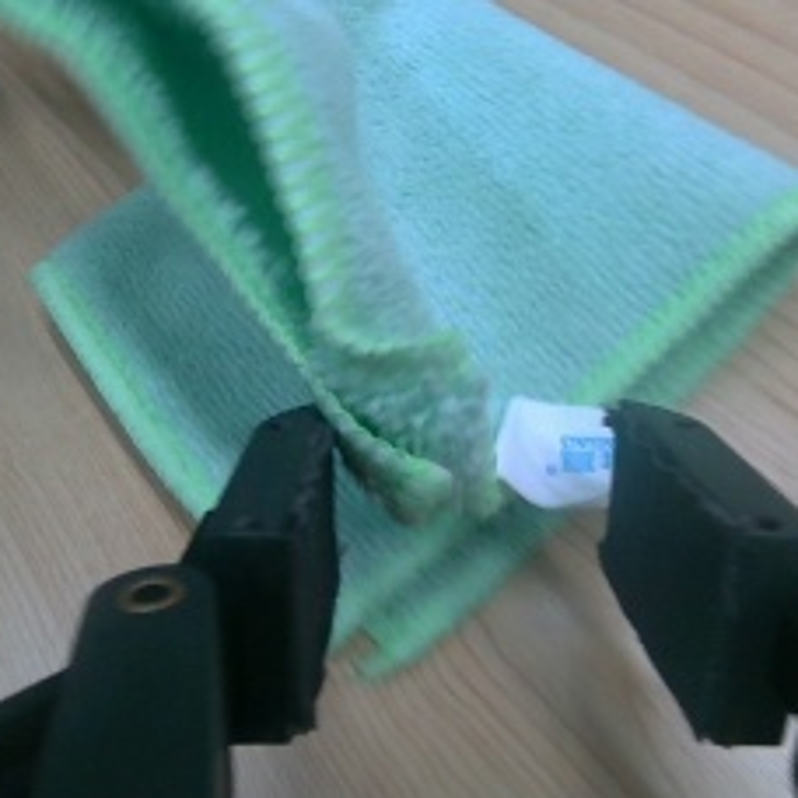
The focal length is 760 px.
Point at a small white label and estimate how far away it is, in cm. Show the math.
Position in the image: (554, 453)
Endpoints: (548, 505), (562, 404)
Span in the image = sqrt((562 - 548)^2 + (505 - 404)^2) = 102 px
Physical span ≈ 1.5 cm
Depth = focal length * physical span / span in the image = 760 * 1.5 / 102 = 11.2 cm
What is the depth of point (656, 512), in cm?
8.5
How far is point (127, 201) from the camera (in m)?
0.179
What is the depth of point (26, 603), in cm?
14.9
